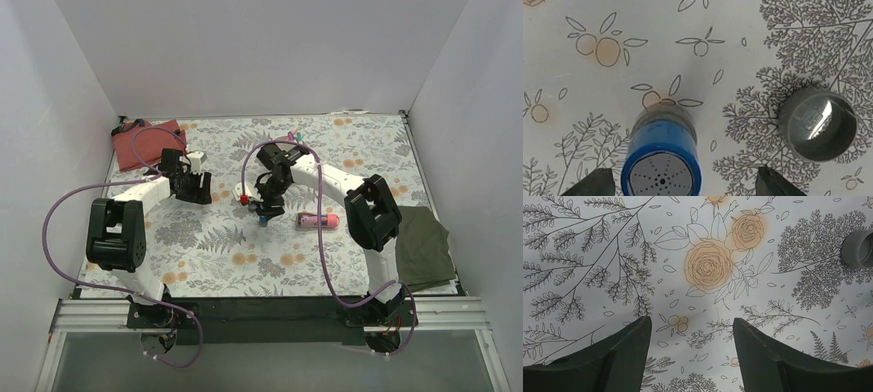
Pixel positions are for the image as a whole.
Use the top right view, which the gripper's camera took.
[request] Going 3 cm along the direction the fingers point: short of the small grey cylinder located at 819,124 still? Return a boolean.
[reply] true
[request] aim check on the small grey cylinder located at 819,124, tolerance 4.1 cm
Return a boolean.
[reply] false
